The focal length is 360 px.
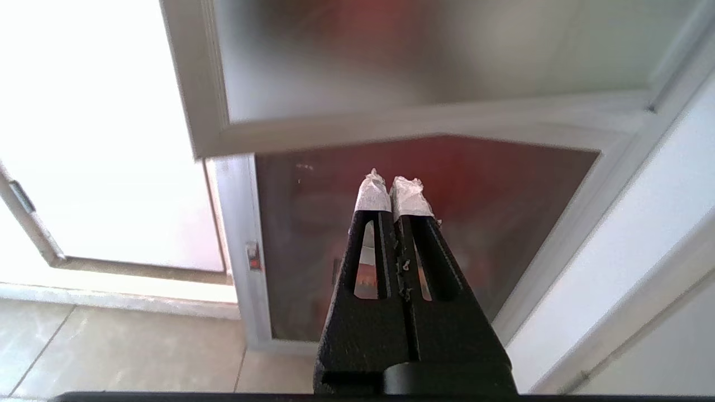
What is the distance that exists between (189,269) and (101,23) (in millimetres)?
714

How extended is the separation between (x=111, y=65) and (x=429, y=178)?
2.196ft

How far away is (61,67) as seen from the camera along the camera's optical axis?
721mm

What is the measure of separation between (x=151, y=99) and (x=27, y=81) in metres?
0.25

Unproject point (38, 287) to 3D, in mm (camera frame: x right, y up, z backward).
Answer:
(-1033, -277, -1146)

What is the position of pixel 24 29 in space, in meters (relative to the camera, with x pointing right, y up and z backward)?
(-0.635, 0.326, -0.678)

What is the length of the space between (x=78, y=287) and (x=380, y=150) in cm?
116.0

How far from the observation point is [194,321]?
119.6 cm

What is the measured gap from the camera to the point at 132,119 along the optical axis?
792 mm

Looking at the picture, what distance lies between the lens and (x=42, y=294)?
1.16 m

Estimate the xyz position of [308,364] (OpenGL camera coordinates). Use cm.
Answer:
(-16.0, -51.2, -112.6)

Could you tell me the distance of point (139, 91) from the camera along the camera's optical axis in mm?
748

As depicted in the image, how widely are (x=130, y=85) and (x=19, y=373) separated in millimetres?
930

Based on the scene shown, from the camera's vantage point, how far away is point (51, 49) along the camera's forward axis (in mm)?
699

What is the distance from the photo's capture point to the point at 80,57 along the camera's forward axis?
0.71m

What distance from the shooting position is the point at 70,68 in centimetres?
72.3

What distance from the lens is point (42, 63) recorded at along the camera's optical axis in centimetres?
71.7
